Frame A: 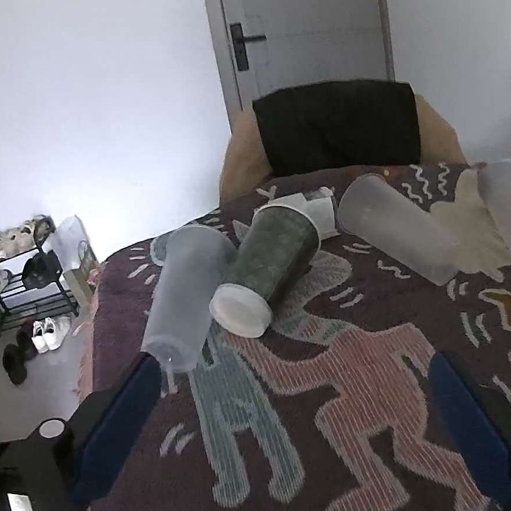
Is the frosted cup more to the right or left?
Right
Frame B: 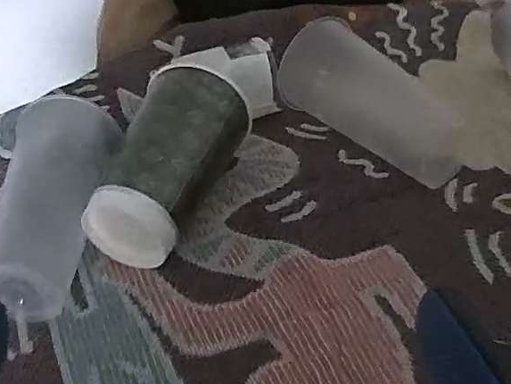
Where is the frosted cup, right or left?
Right
